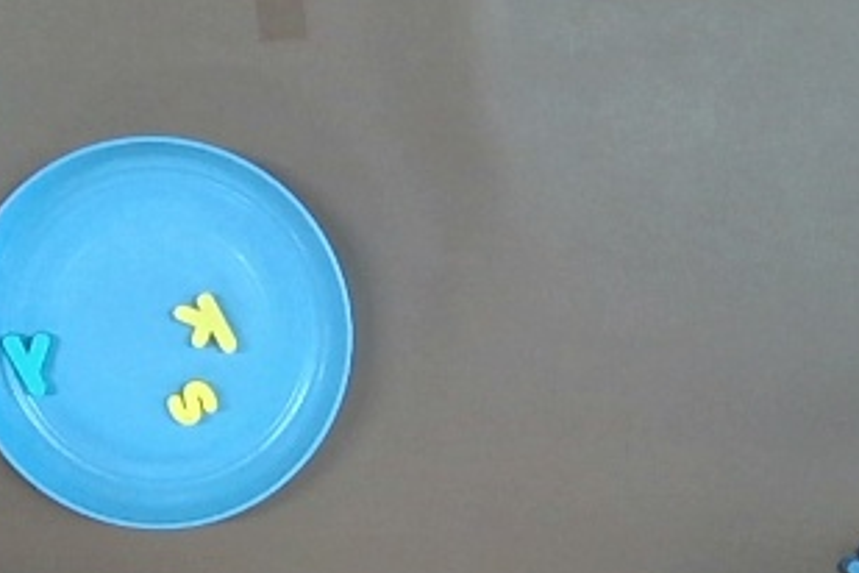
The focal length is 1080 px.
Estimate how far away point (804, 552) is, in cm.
60.0
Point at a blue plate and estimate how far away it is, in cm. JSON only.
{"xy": [148, 254], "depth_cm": 55.2}
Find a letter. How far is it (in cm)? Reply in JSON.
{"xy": [204, 318], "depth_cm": 55.4}
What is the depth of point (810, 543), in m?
0.599
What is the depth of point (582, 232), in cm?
56.0
